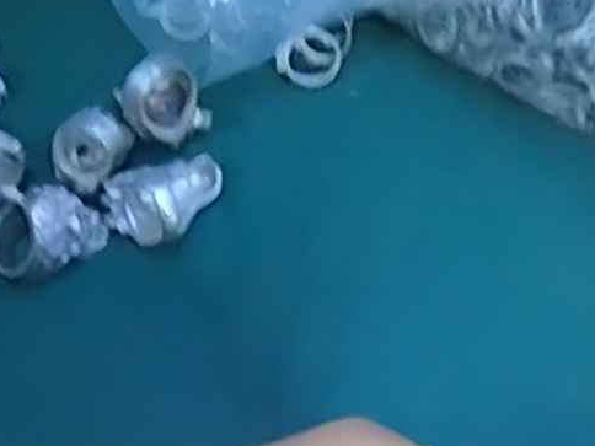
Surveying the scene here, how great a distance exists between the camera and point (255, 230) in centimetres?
32.0

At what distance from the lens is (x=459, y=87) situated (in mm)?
353

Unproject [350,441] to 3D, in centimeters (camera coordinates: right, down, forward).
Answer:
(1.1, 4.7, 20.8)

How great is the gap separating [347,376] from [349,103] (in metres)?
0.106

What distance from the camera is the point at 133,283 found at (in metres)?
0.320

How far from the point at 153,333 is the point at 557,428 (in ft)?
0.416

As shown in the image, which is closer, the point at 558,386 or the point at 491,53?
the point at 558,386

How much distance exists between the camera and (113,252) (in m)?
0.326

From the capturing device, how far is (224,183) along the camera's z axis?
0.330 metres

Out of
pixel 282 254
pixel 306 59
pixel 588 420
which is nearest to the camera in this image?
pixel 588 420

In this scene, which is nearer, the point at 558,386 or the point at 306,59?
the point at 558,386

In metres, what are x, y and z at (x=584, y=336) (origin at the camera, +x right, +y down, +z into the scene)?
(0.088, 0.035, 0.299)

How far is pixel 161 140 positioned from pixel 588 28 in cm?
14.8

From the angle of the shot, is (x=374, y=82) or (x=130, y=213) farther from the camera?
(x=374, y=82)

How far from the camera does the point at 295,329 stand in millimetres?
302

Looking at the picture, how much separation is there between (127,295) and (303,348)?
0.205ft

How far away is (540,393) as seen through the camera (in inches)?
11.40

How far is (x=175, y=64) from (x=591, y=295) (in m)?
0.156

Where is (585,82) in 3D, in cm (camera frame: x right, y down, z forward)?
(9.8, -4.8, 32.6)

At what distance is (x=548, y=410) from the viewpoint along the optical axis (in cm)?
28.7

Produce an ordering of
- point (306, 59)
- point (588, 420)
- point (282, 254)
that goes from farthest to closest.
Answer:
point (306, 59) → point (282, 254) → point (588, 420)

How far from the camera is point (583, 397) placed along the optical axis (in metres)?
0.288
